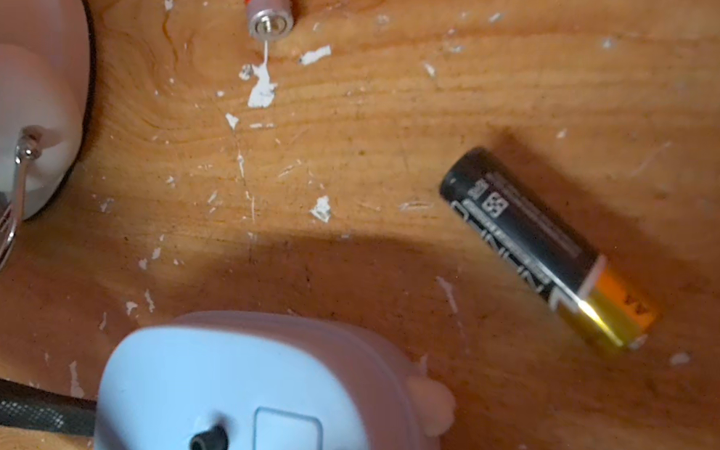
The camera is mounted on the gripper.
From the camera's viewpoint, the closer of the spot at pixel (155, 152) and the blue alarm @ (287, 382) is the blue alarm @ (287, 382).
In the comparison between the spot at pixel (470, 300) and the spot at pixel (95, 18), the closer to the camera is the spot at pixel (470, 300).
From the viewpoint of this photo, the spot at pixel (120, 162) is 19 cm away.
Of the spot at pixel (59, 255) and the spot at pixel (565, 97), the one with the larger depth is the spot at pixel (59, 255).
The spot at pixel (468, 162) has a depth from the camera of 11 cm.
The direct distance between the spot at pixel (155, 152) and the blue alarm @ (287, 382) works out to 12 cm.
